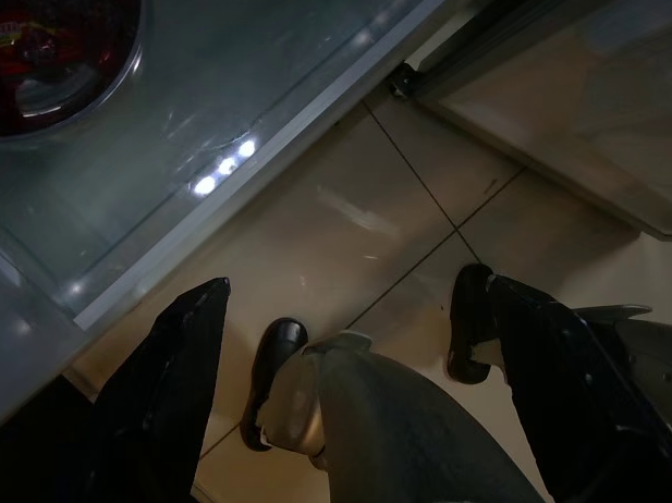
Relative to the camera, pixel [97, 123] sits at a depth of 0.284 metres.
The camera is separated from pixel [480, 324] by 0.632 metres.
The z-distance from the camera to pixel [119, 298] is 0.255 metres.
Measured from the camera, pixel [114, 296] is 0.254 metres away.
